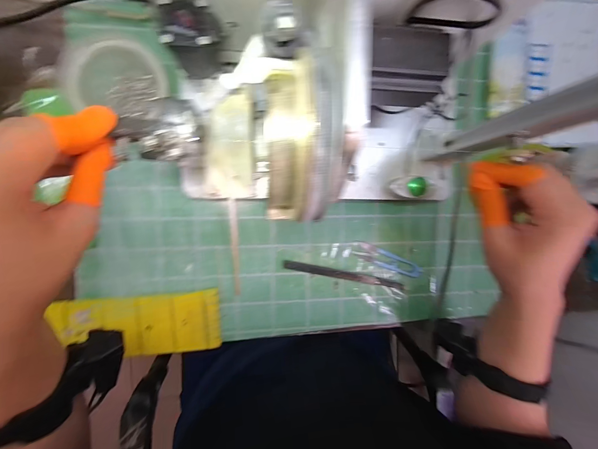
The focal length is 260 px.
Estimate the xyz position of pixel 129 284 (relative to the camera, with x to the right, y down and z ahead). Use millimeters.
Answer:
(-213, 75, 329)

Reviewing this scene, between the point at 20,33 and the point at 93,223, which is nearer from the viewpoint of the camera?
the point at 93,223

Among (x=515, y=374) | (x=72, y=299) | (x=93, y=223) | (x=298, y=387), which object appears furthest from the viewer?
(x=298, y=387)

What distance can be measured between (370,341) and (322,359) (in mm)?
87

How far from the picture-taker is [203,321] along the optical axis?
33.2 cm

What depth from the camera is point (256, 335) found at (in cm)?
35.8

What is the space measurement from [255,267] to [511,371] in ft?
1.029

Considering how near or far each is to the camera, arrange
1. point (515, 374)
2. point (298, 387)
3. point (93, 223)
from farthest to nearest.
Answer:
point (298, 387) > point (515, 374) > point (93, 223)

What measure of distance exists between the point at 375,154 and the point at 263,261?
0.203 metres

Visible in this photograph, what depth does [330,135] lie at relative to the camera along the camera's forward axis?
0.474 feet

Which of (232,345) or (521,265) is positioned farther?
(232,345)

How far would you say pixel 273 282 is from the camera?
0.354 metres

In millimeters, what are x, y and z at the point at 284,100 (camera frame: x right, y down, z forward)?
(-9, -74, 155)

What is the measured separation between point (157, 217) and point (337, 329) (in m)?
0.288

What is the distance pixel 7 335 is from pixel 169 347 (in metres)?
0.182

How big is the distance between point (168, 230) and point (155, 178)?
0.067 m

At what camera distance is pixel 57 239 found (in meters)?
0.167

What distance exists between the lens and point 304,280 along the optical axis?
0.359m

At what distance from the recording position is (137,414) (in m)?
0.384

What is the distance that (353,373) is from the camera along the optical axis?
0.431 meters

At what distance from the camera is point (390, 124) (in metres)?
0.333

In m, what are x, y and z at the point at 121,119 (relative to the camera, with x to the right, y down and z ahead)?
(-0.133, -0.079, 0.196)

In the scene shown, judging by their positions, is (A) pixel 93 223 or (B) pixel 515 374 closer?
(A) pixel 93 223
